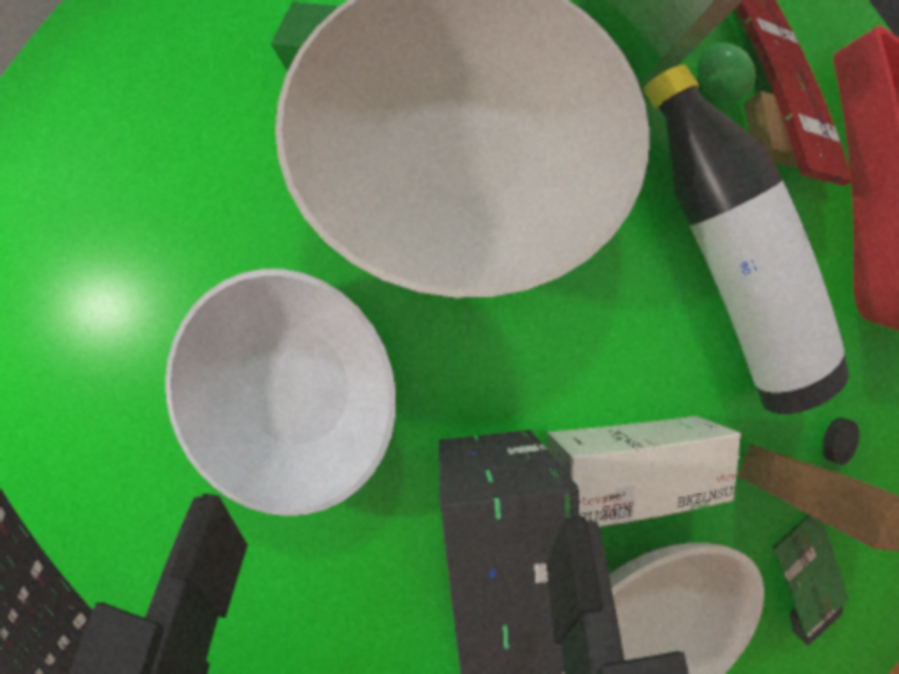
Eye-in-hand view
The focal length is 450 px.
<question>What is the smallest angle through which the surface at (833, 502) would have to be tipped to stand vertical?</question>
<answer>0°</answer>
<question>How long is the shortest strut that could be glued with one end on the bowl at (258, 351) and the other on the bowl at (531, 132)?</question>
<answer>1.8 centimetres</answer>
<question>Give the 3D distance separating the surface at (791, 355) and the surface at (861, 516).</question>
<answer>9.3 centimetres</answer>
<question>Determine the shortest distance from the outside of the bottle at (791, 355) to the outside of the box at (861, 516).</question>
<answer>2.9 centimetres</answer>
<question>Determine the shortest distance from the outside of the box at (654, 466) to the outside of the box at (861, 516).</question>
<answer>3.9 centimetres</answer>
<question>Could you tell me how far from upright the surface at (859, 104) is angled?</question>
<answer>0°</answer>
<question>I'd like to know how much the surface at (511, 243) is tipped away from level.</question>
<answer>43°</answer>
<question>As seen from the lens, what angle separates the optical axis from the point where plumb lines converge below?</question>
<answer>3°</answer>
